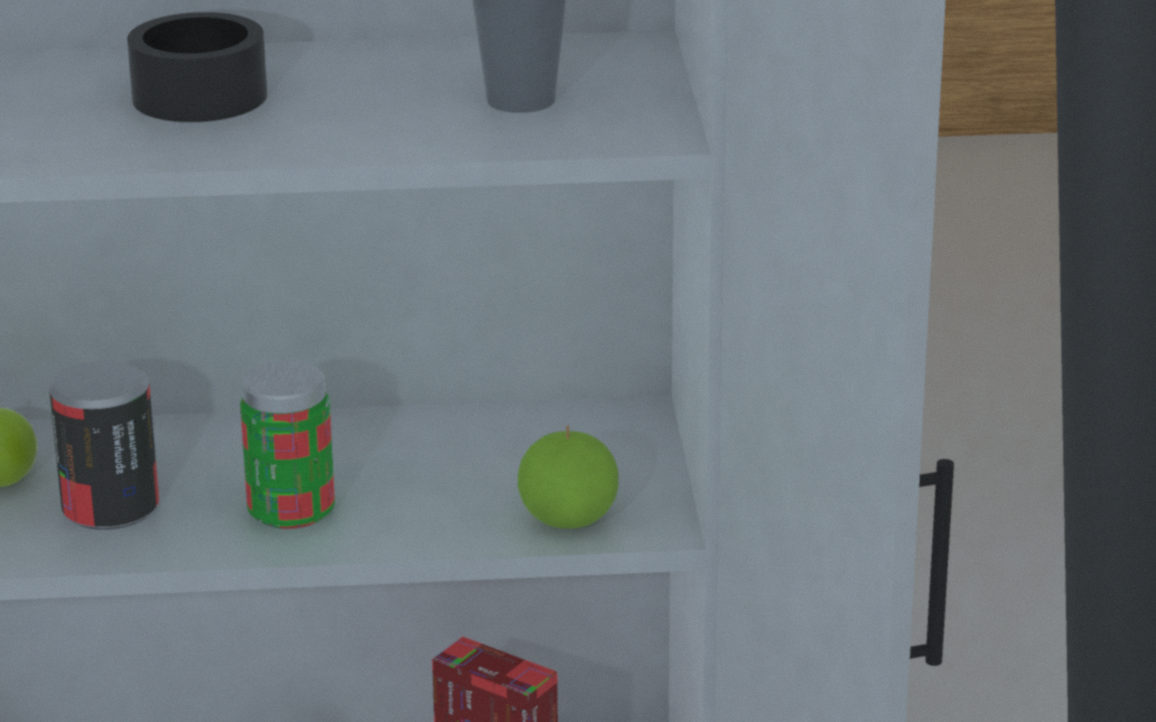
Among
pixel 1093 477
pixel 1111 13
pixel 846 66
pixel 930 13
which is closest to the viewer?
pixel 1111 13

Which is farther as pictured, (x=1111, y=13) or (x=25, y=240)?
(x=25, y=240)

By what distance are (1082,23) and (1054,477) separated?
2.465 metres

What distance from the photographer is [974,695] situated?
99.70 inches

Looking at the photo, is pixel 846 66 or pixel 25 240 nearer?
pixel 846 66

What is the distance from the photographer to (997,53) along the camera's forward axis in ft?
11.993

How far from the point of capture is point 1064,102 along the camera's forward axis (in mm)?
474

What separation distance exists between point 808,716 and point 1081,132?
1.510m

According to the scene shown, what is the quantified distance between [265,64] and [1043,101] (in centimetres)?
177.9

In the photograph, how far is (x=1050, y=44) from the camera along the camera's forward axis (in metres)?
3.655

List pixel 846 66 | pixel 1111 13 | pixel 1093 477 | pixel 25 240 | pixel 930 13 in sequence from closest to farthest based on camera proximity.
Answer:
pixel 1111 13 < pixel 1093 477 < pixel 930 13 < pixel 846 66 < pixel 25 240

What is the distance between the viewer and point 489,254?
2.261m

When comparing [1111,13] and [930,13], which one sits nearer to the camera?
[1111,13]

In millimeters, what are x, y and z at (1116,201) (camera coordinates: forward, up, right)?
(468, 26, 89)

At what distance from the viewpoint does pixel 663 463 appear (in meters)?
2.226

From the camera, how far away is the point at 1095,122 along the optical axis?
46.5 centimetres

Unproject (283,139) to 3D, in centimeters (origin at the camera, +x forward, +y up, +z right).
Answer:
(199.4, 15.6, -20.7)

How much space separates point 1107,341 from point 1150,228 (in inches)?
0.95

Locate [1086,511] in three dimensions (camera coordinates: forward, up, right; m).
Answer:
(0.499, -0.026, 0.089)

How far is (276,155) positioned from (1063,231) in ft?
4.974

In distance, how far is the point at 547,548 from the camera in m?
2.110

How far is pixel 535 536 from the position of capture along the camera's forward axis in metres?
2.126

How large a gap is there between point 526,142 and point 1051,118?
1.843 meters
